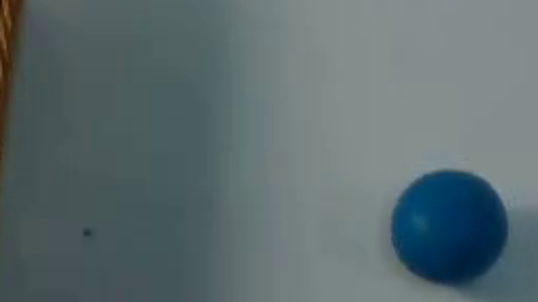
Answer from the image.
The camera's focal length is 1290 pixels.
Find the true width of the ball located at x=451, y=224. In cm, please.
4.4 centimetres
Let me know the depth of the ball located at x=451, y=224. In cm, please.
47.7 centimetres
